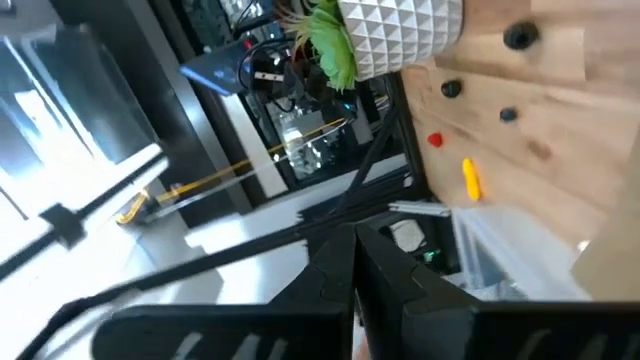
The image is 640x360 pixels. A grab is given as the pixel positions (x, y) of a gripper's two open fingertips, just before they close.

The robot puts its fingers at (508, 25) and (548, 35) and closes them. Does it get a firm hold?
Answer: Yes

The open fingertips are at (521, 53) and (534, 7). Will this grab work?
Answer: Yes

